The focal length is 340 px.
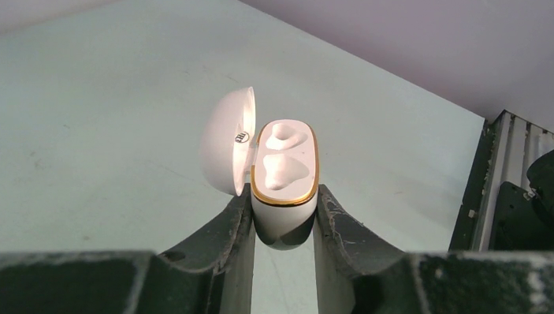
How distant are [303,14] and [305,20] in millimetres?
12

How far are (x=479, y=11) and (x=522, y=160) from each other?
26.0 cm

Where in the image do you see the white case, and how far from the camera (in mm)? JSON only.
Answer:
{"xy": [287, 169], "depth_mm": 116}

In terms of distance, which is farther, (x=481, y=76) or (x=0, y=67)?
(x=481, y=76)

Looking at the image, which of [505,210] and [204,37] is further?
[204,37]

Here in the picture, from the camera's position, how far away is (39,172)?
0.378m

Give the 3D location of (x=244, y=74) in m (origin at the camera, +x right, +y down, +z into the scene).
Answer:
(-0.053, -0.137, 0.565)

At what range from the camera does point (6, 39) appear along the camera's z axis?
52.5 cm

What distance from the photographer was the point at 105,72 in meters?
0.510

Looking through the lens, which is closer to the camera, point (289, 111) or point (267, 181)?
point (267, 181)

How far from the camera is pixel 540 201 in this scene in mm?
351

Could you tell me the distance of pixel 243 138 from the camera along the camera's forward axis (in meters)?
0.116

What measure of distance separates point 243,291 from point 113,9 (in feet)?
2.277

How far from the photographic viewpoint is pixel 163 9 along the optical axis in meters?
0.667

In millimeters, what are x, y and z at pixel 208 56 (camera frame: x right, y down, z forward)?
(-117, -173, 584)

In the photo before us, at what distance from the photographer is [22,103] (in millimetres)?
442

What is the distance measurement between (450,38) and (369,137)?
0.907ft

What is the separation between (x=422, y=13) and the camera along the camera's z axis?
0.604 m

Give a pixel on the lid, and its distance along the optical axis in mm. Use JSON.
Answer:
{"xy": [228, 141], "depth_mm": 104}
